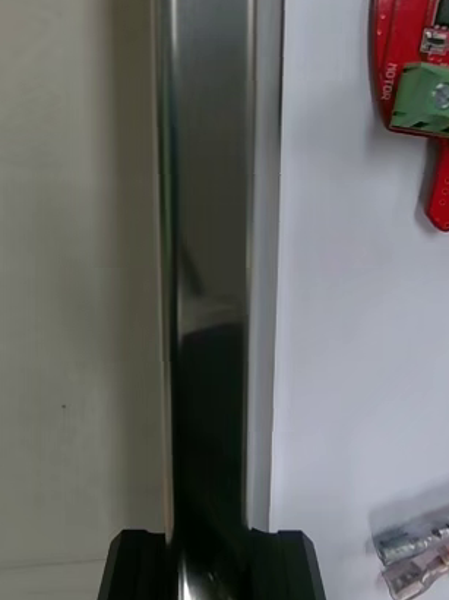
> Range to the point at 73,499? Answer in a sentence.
The depth is 142 millimeters.
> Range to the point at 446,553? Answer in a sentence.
The depth is 164 millimeters.
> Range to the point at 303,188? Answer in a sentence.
The depth is 123 millimeters.
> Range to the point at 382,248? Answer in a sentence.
The depth is 130 millimeters.
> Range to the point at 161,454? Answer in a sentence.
The depth is 141 millimeters.
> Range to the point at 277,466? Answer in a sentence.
The depth is 147 millimeters.
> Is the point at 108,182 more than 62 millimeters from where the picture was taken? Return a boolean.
True
